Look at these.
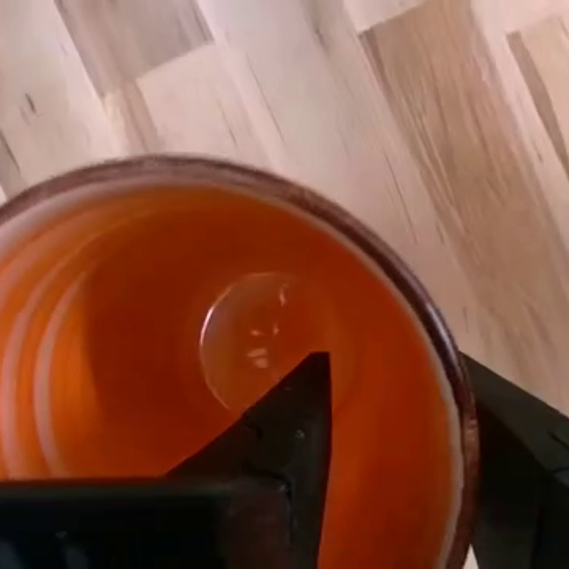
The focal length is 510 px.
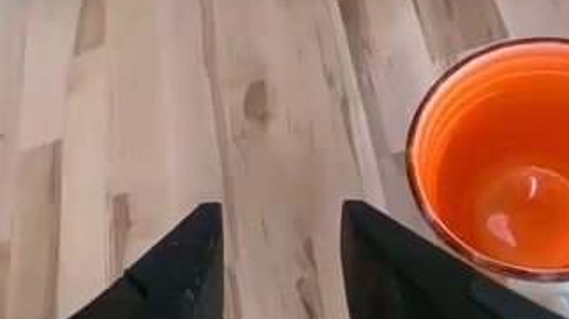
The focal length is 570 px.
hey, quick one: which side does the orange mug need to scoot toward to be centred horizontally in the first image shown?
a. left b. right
b

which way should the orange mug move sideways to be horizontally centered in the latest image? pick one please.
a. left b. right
a

